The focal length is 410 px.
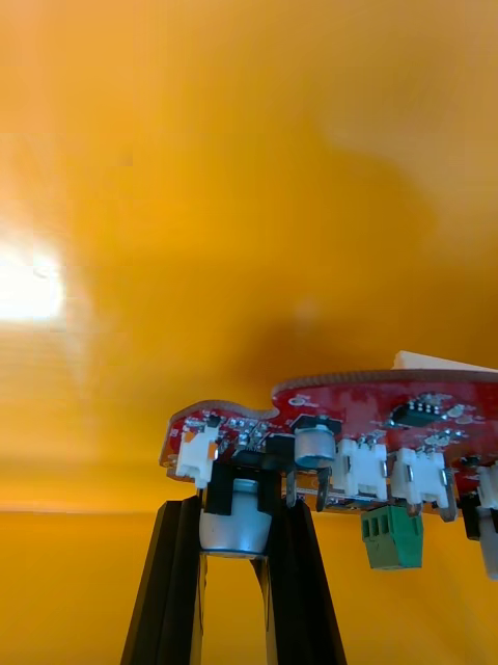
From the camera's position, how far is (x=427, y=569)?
16.9 cm

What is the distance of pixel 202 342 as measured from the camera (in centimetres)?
10.5

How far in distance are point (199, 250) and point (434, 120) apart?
5.0 centimetres

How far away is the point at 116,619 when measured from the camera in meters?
0.146

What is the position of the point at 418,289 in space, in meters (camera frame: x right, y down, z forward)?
(0.043, -0.008, 0.096)

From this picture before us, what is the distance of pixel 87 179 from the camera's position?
2.98 inches

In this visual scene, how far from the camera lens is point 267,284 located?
0.306 ft

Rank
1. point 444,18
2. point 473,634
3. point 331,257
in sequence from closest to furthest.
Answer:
1. point 444,18
2. point 331,257
3. point 473,634

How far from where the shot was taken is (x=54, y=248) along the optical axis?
0.085 metres

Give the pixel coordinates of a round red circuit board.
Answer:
(363, 416)

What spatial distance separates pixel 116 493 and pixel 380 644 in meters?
0.114

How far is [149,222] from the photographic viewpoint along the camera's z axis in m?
0.082

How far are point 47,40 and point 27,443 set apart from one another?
0.374ft

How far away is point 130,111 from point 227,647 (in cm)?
17.4

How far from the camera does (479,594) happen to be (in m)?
0.163

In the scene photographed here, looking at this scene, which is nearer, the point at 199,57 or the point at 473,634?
the point at 199,57

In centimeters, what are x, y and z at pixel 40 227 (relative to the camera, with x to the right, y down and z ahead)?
(-4.0, -1.9, 8.1)

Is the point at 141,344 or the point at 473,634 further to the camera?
the point at 473,634
